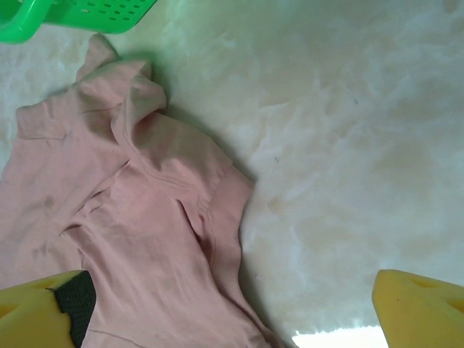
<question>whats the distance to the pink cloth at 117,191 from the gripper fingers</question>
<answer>21.3 cm</answer>
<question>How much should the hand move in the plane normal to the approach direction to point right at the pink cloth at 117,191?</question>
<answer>left 11.0 cm, then down 5.9 cm</answer>
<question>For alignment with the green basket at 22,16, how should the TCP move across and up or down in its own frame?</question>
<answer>left 12.8 cm, then up 8.6 cm</answer>
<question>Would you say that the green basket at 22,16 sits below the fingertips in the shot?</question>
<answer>no</answer>
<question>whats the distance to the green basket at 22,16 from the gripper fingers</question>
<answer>20.2 cm</answer>
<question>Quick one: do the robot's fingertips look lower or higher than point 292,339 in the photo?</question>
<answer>higher</answer>
